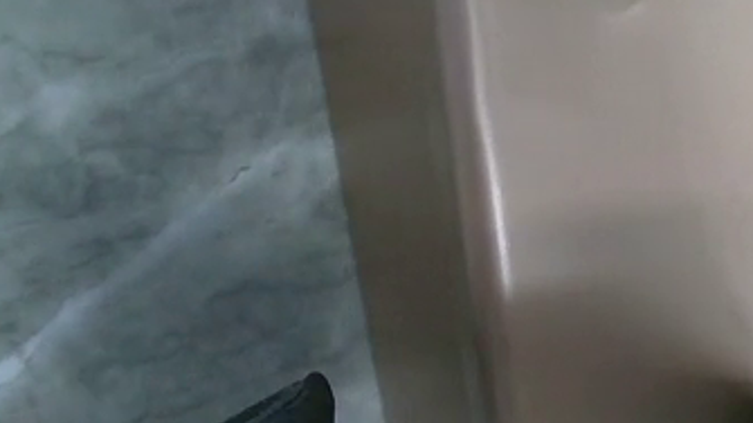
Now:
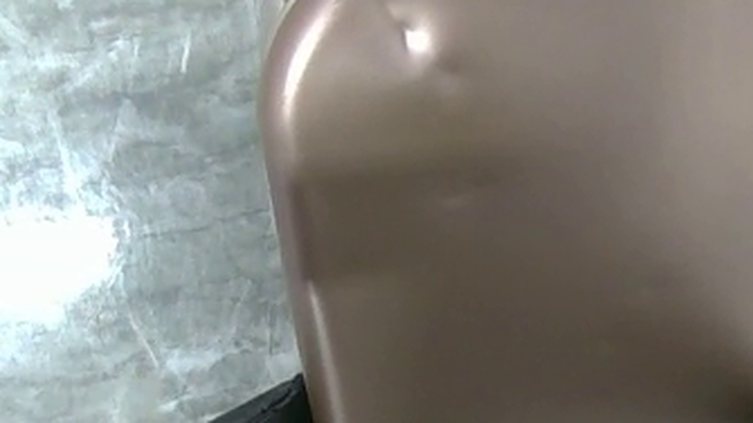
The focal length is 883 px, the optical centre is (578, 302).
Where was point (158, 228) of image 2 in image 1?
hidden
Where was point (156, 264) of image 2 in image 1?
hidden
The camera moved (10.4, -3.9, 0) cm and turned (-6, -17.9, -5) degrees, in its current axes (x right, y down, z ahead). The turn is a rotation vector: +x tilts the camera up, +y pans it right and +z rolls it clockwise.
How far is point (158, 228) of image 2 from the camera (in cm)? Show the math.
In image 1: hidden, so can't triangulate
Depth by eye ≈ 16.9 cm
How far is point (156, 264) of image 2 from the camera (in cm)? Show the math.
In image 1: hidden, so can't triangulate
Depth by eye ≈ 17.1 cm
